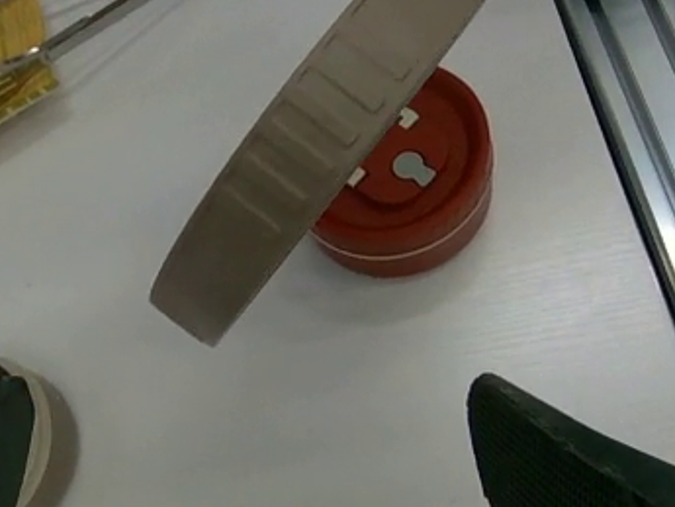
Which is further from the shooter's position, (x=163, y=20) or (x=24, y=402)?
(x=163, y=20)

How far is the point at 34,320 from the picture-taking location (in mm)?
508

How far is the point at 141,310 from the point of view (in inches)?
19.45

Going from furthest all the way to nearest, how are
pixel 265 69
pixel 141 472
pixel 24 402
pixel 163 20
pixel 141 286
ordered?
pixel 163 20 > pixel 265 69 > pixel 141 286 > pixel 141 472 > pixel 24 402

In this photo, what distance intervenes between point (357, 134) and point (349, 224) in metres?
0.276

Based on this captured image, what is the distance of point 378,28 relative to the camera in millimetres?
153

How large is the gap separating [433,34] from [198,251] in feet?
0.212

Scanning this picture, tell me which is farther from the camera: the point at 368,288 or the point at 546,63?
the point at 546,63

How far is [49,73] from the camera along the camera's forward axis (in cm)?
56.2

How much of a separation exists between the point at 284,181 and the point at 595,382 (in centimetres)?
31.7

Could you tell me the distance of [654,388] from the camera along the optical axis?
0.413 metres

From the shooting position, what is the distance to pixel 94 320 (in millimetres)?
498

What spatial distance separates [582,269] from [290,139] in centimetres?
33.2

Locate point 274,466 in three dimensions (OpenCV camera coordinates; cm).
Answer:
(-3.6, 12.3, 43.4)

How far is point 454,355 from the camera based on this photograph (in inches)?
17.34

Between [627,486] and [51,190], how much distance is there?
1.721 feet

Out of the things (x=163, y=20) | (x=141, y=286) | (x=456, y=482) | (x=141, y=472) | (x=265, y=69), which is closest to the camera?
(x=456, y=482)

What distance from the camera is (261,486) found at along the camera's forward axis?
431mm

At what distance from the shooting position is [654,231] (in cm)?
45.0

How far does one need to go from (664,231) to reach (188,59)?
343mm

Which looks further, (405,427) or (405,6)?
(405,427)

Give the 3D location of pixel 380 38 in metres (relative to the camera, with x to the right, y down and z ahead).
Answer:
(0.008, -0.041, 0.152)

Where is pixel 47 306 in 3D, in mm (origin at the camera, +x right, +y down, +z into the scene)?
(-201, 36, 510)
